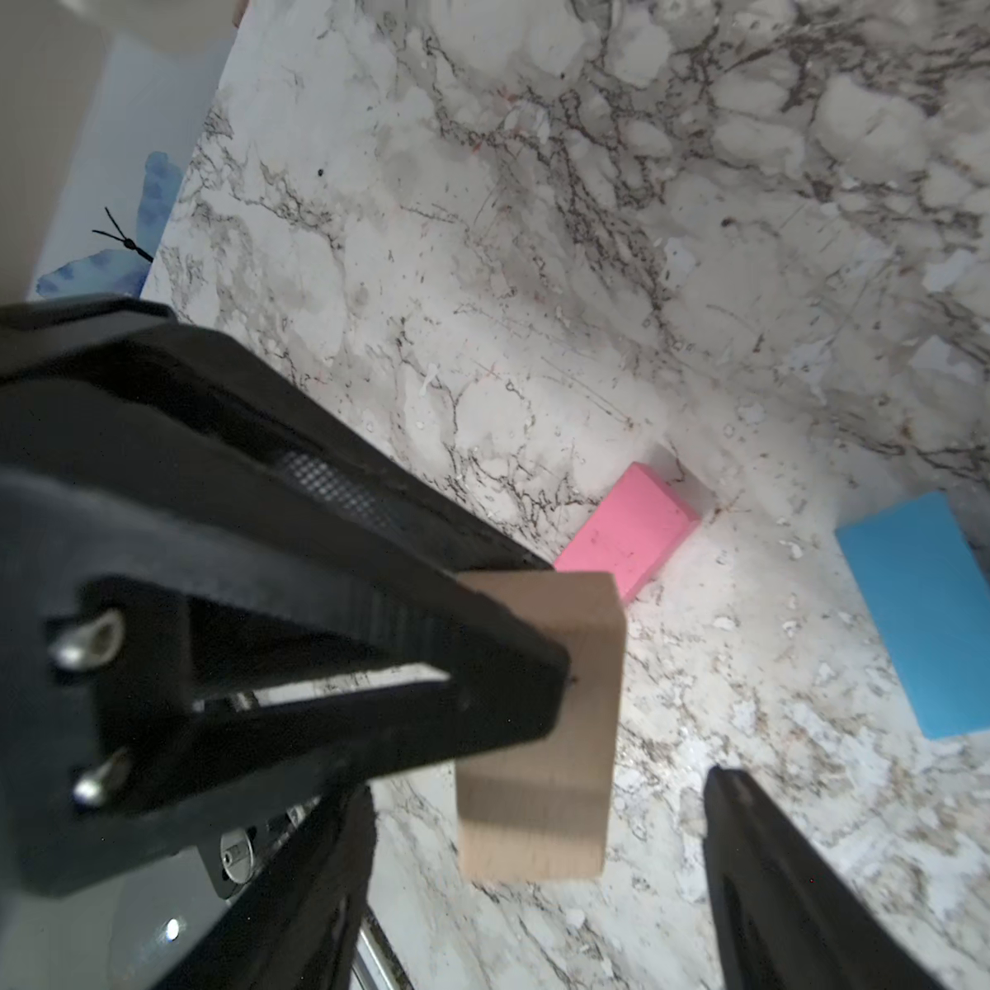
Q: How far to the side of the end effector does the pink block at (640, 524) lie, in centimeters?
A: 3.9cm to the right
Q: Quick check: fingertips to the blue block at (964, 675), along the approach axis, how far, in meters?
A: 0.050m
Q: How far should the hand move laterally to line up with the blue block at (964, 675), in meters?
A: 0.116m to the right
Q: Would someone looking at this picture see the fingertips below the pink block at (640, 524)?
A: yes
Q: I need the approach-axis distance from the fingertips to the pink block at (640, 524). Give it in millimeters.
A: 107mm
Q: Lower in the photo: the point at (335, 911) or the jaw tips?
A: the point at (335, 911)
